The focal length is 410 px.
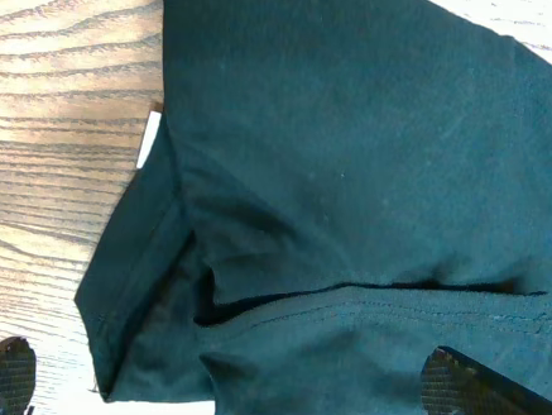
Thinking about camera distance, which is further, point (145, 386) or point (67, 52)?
point (145, 386)

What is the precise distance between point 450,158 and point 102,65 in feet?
0.497

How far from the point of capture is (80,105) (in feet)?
0.561

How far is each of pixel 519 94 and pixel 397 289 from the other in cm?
9.6

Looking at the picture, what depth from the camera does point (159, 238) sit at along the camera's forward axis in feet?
0.613

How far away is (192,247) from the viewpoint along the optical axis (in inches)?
7.47

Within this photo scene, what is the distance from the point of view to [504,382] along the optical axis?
3.02 inches

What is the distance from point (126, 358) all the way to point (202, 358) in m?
0.038

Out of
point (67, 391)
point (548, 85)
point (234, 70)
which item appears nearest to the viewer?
point (234, 70)

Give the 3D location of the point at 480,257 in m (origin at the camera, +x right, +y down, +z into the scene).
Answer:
(0.092, 0.023, 0.196)

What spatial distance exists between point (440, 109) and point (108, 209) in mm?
150

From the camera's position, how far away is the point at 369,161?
17.7 centimetres

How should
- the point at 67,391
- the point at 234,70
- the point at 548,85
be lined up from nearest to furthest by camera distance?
the point at 234,70
the point at 548,85
the point at 67,391

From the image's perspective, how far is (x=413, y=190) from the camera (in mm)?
181

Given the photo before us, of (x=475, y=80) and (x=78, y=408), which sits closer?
(x=475, y=80)

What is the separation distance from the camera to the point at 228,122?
0.167m

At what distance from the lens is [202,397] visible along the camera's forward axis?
0.685ft

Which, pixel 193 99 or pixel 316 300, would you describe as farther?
pixel 316 300

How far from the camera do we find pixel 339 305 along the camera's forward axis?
0.196m

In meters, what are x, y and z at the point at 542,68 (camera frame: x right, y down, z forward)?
(0.110, -0.057, 0.183)

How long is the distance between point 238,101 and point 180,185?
0.045 meters

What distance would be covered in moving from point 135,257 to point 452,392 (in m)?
0.146

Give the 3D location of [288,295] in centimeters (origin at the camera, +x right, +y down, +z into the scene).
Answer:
(0.5, 4.1, 19.4)
